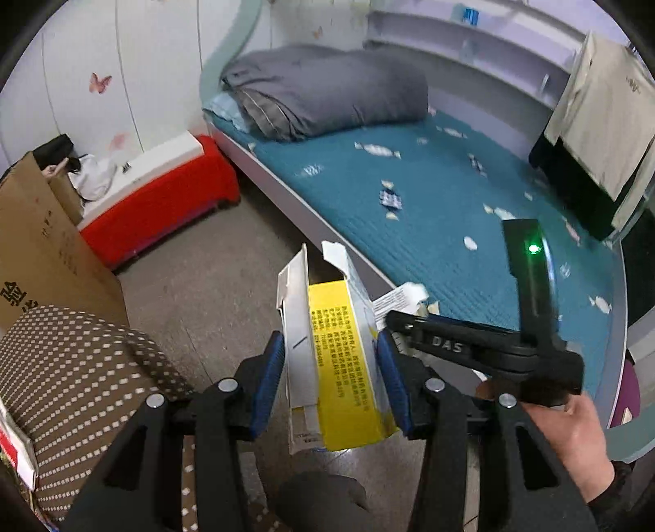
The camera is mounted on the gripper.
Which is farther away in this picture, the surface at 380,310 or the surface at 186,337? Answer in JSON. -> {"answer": "surface at 186,337"}
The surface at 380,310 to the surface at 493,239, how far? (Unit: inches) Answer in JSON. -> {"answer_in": 22.1}
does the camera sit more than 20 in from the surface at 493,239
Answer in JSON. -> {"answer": true}
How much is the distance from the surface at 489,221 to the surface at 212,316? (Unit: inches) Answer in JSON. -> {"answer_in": 40.7}
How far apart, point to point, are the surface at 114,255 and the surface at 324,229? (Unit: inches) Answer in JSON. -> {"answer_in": 40.2}
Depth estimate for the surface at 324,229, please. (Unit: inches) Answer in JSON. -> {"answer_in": 25.8}
